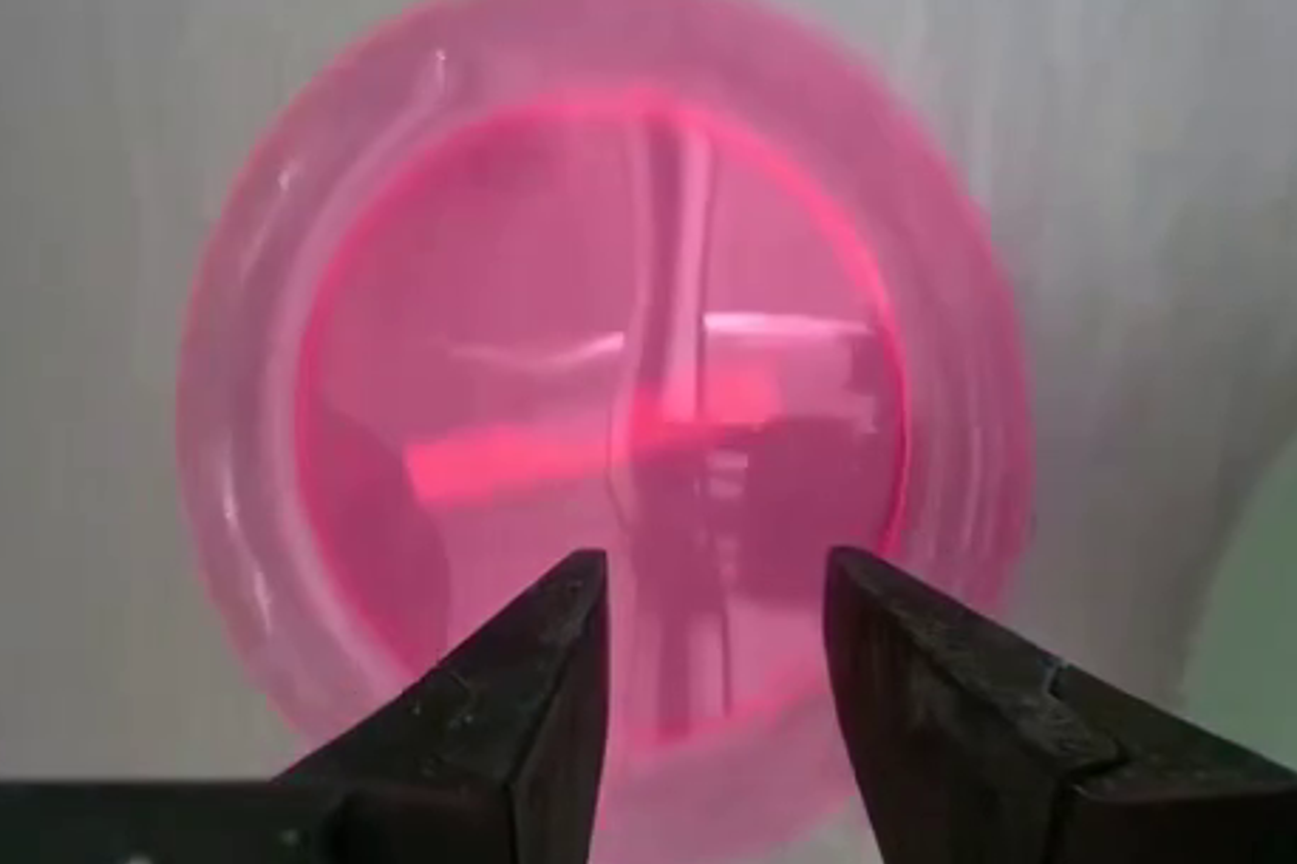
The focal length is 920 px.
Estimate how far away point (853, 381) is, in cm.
16.0
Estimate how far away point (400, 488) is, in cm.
18.6
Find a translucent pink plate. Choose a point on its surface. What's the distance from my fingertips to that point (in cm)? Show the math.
Where the fingertips would meet: at (721, 603), depth ≈ 11.0 cm
Translucent pink plate: at (607, 392), depth ≈ 17.2 cm
Forward = object depth - fingertip depth = 17.2 - 11.0 = 6.2 cm
Right of the fingertips ≈ -1.6 cm
Down from the fingertips ≈ -2.8 cm
Straight-line distance = √(forward² + right² + down²) = √(6.2² + (-1.6)² + (-2.8)²) = 7.0 cm
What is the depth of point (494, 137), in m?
0.176
